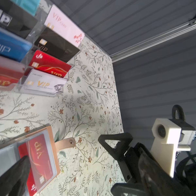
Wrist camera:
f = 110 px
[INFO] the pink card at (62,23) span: 8.2 cm
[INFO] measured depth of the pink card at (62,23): 19.8 cm
